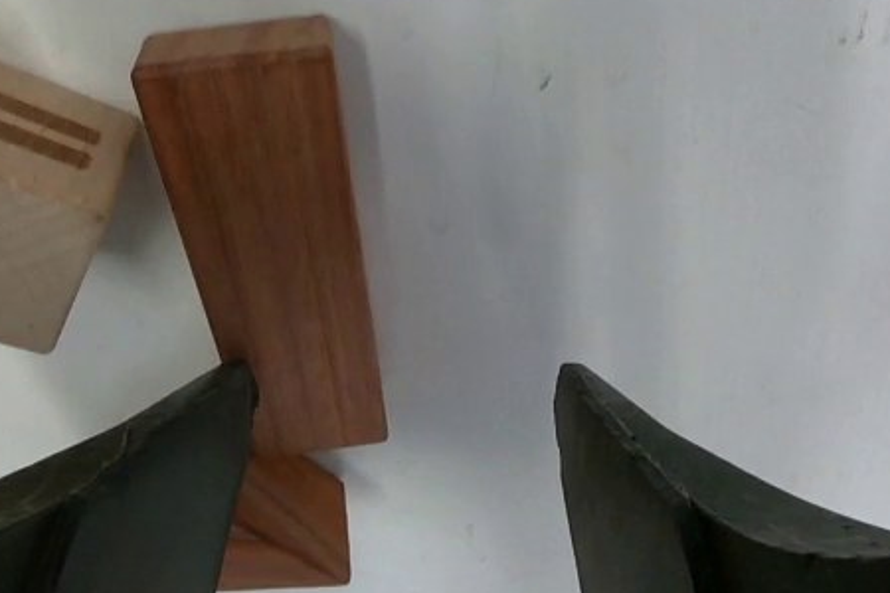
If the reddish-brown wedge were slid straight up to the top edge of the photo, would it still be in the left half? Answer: Yes
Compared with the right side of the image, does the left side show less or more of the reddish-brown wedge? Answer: More
